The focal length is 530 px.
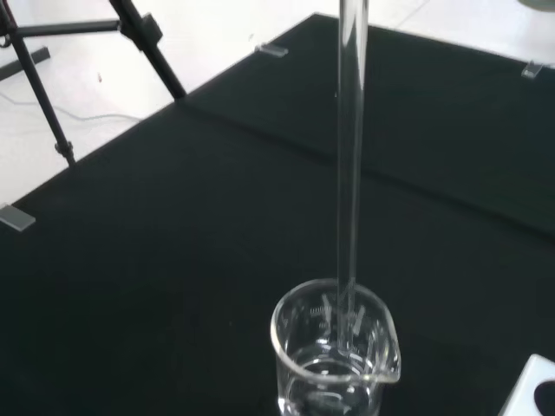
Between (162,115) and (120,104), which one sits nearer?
(162,115)

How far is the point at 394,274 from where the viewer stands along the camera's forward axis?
438 mm

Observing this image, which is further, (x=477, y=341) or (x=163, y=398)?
(x=477, y=341)

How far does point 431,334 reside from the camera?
39.3cm

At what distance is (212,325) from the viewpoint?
405mm

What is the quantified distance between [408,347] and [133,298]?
8.53 inches

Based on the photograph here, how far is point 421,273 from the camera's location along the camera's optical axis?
438mm

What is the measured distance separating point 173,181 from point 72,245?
117 millimetres

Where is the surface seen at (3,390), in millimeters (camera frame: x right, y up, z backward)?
(-192, -126, -369)

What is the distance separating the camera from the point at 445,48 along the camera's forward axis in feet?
2.441

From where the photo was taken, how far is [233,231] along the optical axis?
481 mm

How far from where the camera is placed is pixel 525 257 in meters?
0.447

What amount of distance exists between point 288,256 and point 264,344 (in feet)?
0.295

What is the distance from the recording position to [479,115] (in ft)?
2.013

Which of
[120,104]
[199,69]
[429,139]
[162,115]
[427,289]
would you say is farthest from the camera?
[199,69]

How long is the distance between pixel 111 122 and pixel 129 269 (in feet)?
5.440

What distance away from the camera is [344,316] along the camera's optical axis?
32.5 centimetres

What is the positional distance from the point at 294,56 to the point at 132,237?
0.385 m

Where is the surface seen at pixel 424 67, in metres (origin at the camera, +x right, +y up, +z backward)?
(0.191, 0.188, -0.706)

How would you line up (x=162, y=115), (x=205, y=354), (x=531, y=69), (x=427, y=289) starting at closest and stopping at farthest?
1. (x=205, y=354)
2. (x=427, y=289)
3. (x=162, y=115)
4. (x=531, y=69)

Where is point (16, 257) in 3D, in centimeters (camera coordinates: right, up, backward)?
(-22.9, -4.3, -46.5)

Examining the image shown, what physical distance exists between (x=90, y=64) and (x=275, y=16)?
974 millimetres

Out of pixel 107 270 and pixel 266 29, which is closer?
pixel 107 270
